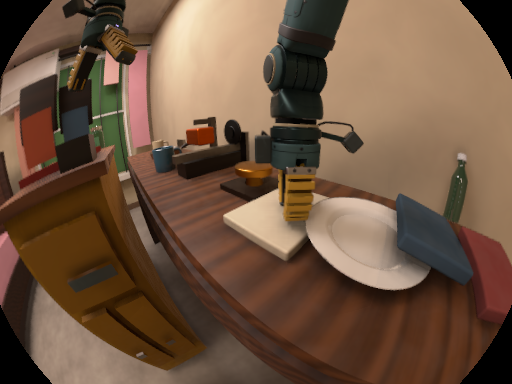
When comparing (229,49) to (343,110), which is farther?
(229,49)

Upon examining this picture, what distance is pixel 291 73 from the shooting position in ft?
0.498

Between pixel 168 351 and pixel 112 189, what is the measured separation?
0.676 meters

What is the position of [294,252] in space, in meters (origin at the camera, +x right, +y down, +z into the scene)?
(0.049, 0.077, 0.202)

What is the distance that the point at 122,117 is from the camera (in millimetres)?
1569

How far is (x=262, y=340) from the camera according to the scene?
0.436 feet

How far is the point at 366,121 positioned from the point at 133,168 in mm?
984

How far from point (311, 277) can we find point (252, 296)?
0.071 meters

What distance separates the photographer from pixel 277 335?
0.115 m

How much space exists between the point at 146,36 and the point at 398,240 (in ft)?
10.078

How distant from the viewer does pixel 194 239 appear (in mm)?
238

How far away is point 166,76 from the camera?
120.7 cm

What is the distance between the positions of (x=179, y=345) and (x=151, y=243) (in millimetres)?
1217

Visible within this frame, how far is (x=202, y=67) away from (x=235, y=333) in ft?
3.874

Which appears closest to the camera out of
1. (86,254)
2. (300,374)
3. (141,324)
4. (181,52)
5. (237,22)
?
(300,374)

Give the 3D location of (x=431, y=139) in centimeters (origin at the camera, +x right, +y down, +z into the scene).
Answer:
(45.1, -13.5, 24.8)

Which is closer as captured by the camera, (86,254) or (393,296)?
(393,296)

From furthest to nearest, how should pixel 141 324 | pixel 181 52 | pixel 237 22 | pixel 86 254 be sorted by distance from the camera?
pixel 181 52, pixel 237 22, pixel 141 324, pixel 86 254

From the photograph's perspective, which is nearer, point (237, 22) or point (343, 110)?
point (343, 110)

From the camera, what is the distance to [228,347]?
622mm

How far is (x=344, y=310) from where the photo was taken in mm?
124

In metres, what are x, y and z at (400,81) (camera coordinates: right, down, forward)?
(0.377, -0.288, 0.254)

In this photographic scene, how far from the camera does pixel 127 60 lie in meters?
0.127
